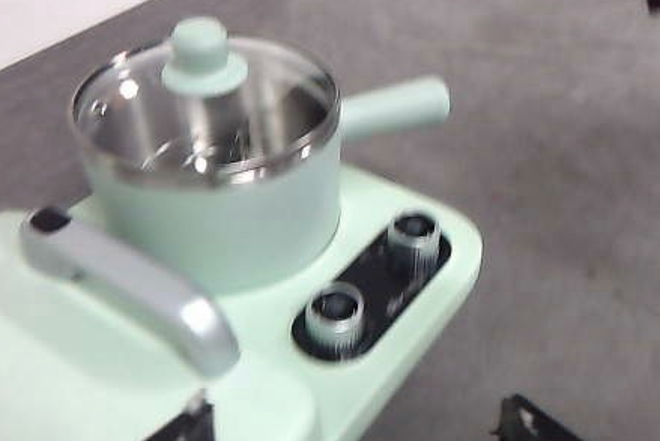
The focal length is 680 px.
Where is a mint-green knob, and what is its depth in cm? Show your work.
Pixel: (205, 68)
Edges: (204, 17), (204, 95)
Span in pixels = 95 - 17 = 78 px
Real span ~ 4.5 cm
Distance from the camera = focal length * real span / span in pixels = 680 * 4.5 / 78 = 39.2 cm
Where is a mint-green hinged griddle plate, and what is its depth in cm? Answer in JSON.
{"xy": [14, 384], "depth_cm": 32.7}
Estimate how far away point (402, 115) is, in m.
0.463
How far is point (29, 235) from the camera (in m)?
0.357
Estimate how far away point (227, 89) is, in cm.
38.7
